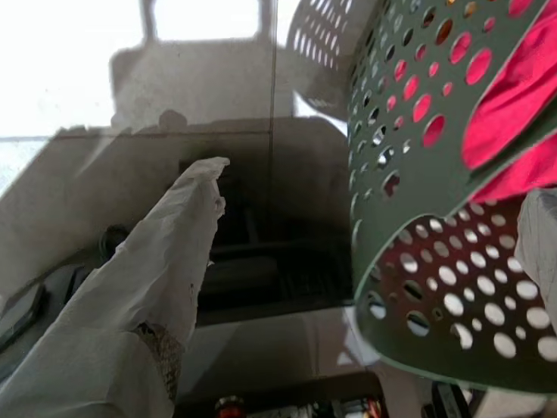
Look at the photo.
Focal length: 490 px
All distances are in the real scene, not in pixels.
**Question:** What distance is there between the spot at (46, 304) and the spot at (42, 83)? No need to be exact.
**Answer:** The distance is about 23 centimetres.

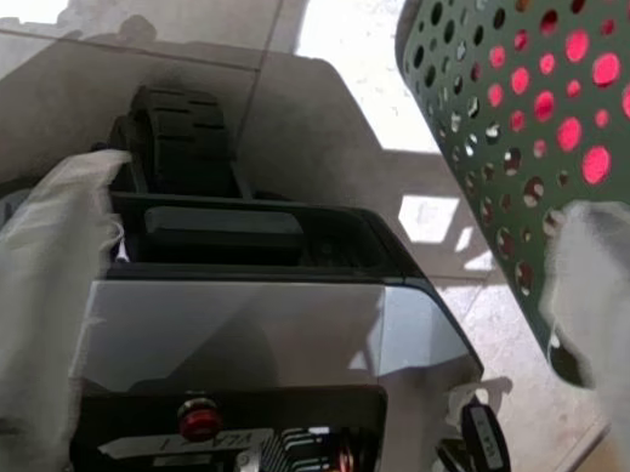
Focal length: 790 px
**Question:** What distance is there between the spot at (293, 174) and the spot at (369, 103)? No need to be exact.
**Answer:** The distance is about 10 centimetres.

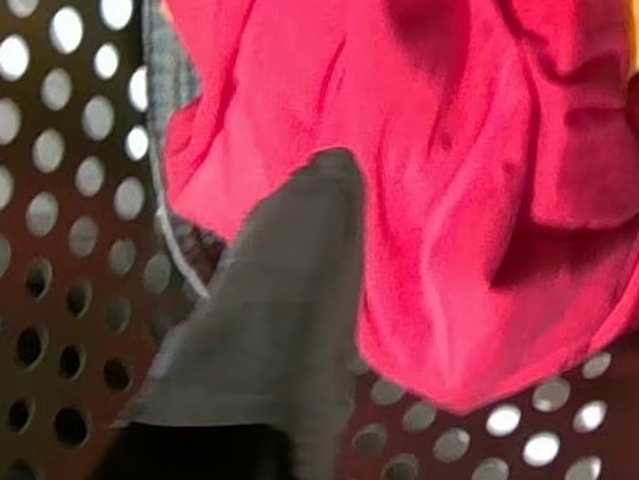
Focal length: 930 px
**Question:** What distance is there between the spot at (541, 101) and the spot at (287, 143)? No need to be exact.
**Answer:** The distance is about 8 centimetres.

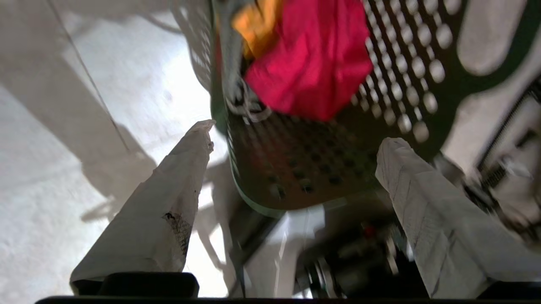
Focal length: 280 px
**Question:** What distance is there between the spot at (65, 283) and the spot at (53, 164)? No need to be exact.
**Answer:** The distance is about 31 centimetres.

